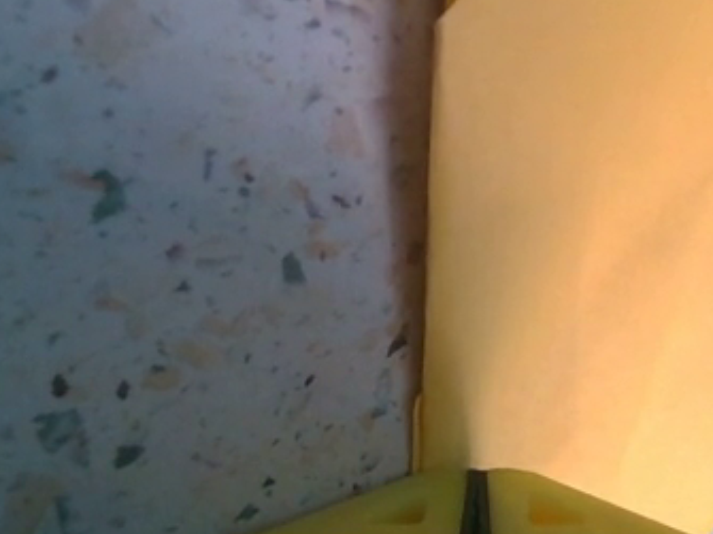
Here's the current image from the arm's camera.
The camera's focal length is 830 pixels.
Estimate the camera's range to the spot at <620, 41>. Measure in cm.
The estimated depth of the spot at <620, 41> from the camera is 8.1 centimeters.

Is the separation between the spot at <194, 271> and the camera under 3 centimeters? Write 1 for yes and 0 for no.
0

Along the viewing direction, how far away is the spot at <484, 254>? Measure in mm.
In camera coordinates, the spot at <484, 254> has a depth of 81 millimeters.

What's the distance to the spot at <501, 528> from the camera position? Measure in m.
The spot at <501, 528> appears at a camera distance of 0.074 meters.

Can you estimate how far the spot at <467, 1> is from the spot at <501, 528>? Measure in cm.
From the spot at <501, 528> to the spot at <467, 1> it is 4.6 centimeters.

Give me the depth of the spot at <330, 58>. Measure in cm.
The spot at <330, 58> has a depth from the camera of 6.5 centimeters.

